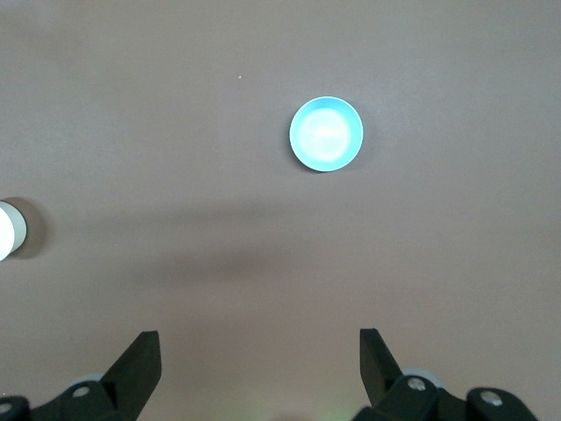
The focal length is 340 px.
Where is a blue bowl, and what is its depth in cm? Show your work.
Pixel: (326, 127)
Edges: (326, 96), (326, 171)
Apparent size = 171 - 96 = 75 px
Actual size ≈ 12.4 cm
Distance from the camera = focal length × actual size / apparent size = 340 × 12.4 / 75 = 56.2 cm
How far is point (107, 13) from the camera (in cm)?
57.4
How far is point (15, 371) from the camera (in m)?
0.695
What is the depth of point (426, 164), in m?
0.598
